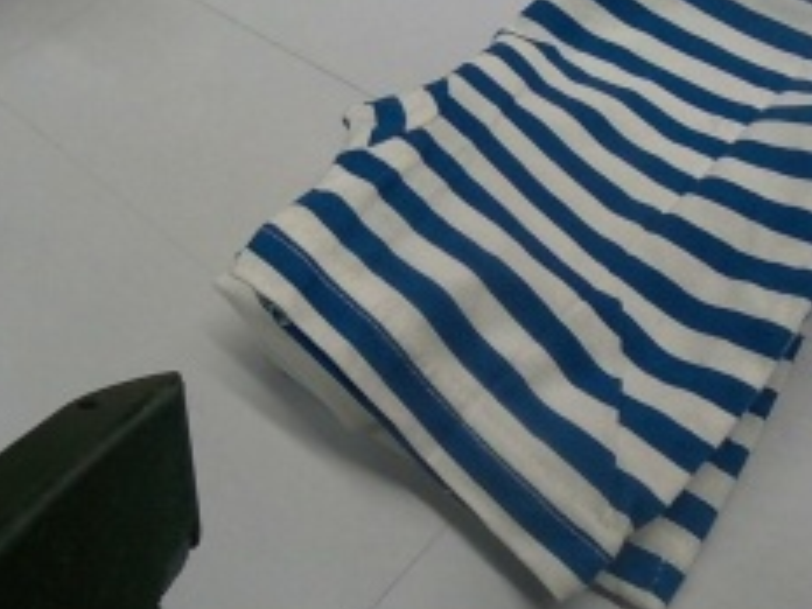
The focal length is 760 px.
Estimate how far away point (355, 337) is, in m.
0.184
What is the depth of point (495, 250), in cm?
20.4
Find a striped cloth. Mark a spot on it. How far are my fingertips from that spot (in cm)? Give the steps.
Where the fingertips would meet: at (552, 396), depth ≈ 11.2 cm
Striped cloth: at (537, 281), depth ≈ 20.2 cm
Ahead = object depth − fingertip depth = 20.2 − 11.2 = 9.0 cm
Right of the fingertips ≈ 0.3 cm
Down from the fingertips ≈ -2.5 cm
Distance = √(ahead² + right² + down²) = √(9.0² + 0.3² + (-2.5)²) = 9.3 cm
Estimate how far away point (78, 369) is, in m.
0.242
